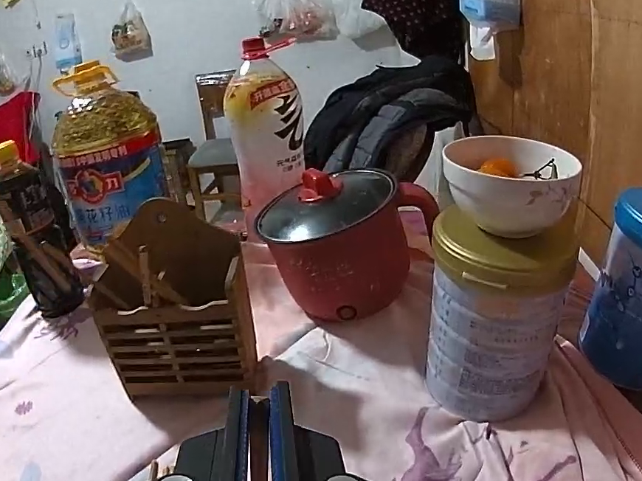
Which image half, left or right, should the arm drop a lid in so it shares a side with the dark sauce bottle at x=38, y=240? Format: JSON
Answer:
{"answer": "left"}
Would it be wrong to say the part of the wooden utensil holder at x=178, y=321 is in the left half of the picture? Format: JSON
Answer:
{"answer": "no"}
Suppose the dark sauce bottle at x=38, y=240 gets nudged to the right in the picture; would it end up more centred? Format: JSON
Answer:
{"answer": "yes"}
